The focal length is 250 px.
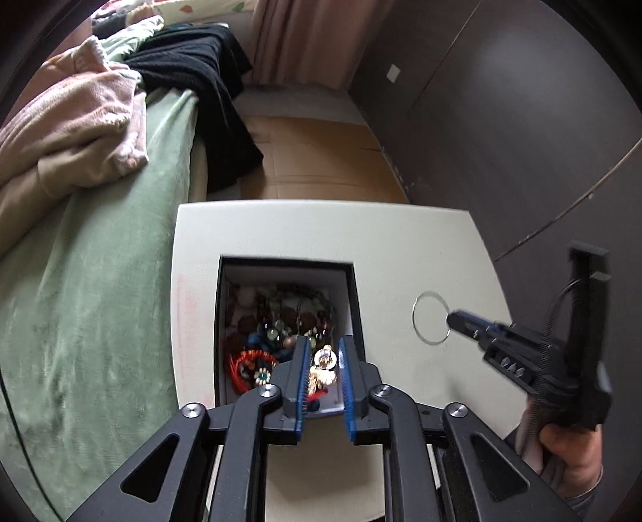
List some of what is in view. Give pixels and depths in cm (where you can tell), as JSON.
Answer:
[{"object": "white table", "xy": [305, 229], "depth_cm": 26.3}, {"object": "hoop", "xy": [419, 321]}, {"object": "black jewelry box", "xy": [354, 294], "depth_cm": 18.5}, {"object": "small ring", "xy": [326, 358]}, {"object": "pink blanket", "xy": [76, 133]}, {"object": "green cover", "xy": [100, 281]}]

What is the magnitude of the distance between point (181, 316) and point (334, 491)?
21.1cm

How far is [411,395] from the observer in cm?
22.1

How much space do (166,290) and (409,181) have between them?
3.336ft

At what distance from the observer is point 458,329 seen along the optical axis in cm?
22.4

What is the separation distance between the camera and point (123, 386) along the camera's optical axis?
15.0 centimetres

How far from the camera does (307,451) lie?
0.175m

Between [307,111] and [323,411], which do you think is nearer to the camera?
[323,411]

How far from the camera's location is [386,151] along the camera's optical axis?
1.081 metres

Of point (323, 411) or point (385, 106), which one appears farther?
point (385, 106)

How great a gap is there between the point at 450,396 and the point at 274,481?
204 millimetres

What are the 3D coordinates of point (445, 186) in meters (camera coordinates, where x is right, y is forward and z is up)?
(0.447, 0.781, 0.340)

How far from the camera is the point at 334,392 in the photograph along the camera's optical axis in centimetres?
17.8

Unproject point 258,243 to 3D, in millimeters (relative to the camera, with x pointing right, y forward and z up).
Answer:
(-65, 241, 35)

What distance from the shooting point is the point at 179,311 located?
0.629 feet

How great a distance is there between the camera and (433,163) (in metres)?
0.811

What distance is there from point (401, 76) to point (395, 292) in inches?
45.36

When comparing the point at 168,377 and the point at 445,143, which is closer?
the point at 168,377
